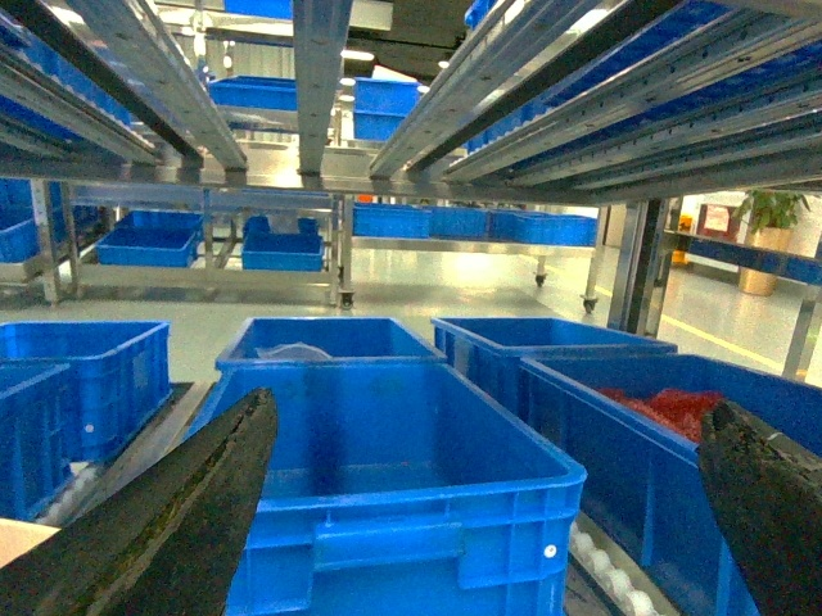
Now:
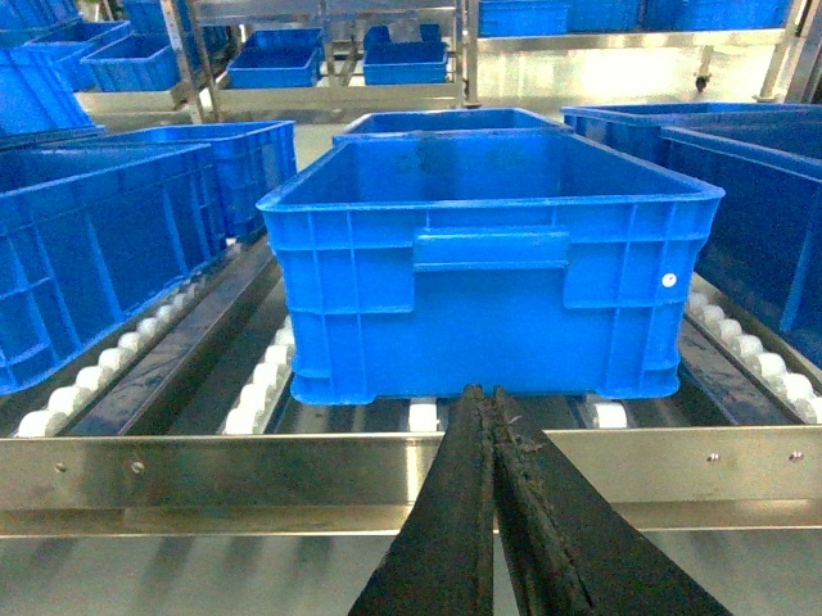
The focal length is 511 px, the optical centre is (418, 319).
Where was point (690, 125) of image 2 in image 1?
[543, 356]
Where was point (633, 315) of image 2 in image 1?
[523, 587]
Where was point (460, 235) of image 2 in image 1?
[360, 531]
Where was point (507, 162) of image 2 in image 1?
[389, 387]
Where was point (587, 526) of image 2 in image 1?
on the gripper
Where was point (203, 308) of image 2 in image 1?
hidden
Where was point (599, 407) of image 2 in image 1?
out of view
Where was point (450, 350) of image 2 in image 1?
out of view
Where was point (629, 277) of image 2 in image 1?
[517, 553]
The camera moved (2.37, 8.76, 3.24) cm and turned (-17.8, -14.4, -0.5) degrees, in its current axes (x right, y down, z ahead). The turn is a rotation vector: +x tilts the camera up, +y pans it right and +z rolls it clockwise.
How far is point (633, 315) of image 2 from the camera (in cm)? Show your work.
Same point in image 1: (523, 587)
Lens distortion: small
Corrected for the turn = (523, 587) rotated by (17.8, 14.4, 0.5) degrees = (647, 422)
Parallax in y = 422 - 315 = 107 px
Pixels from centre = 422 - 319 = 103 px
Depth = (focal length * move down - pixels from centre * move ahead) / parallax = (511 * 8.76 - 103 * 3.24) / 107 = (4476.36 - 333.72) / 107 = 4142.64 / 107 = 38.7 cm
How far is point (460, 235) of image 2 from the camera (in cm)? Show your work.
Same point in image 1: (360, 531)
Lens distortion: small
Corrected for the turn = (360, 531) rotated by (17.8, 14.4, 0.5) degrees = (489, 361)
Parallax in y = 361 - 235 = 126 px
Pixels from centre = 361 - 319 = 42 px
Depth = (focal length * move down - pixels from centre * move ahead) / parallax = (511 * 8.76 - 42 * 3.24) / 126 = (4476.36 - 136.08) / 126 = 4340.28 / 126 = 34.4 cm
